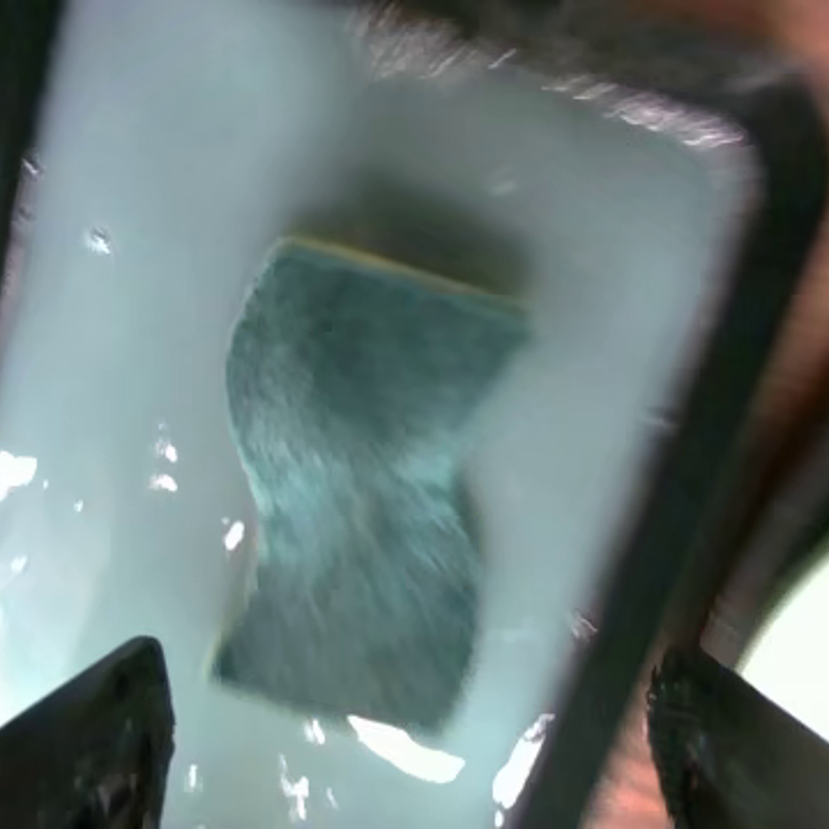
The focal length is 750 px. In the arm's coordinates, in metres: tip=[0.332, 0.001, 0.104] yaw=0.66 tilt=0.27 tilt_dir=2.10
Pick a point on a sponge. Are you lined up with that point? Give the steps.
Sponge: pixel (360, 505)
Spot straight below the gripper: (394, 486)
Gap right in the image ≈ -0.009 m
Gap up in the image ≈ -0.005 m
Image right, in the arm's axes = (cos(yaw), sin(yaw)) = (cos(0.66), sin(0.66)) = (0.790, 0.613)
Image up, in the arm's axes = (-sin(yaw), cos(yaw)) = (-0.613, 0.790)
Move = gap right × image right + gap up × image up = -0.009 × (0.790, 0.613) + (-0.005) × (-0.613, 0.790) = (-0.004, -0.009) m
New position = tip + move = (0.332, 0.001) + (-0.004, -0.009) = (0.328, -0.008) m
Length of the move = √((-0.004)² + (-0.009)²) = 0.010 m
Lined up (within 0.02 m)? 0.010 < 0.02, so yes
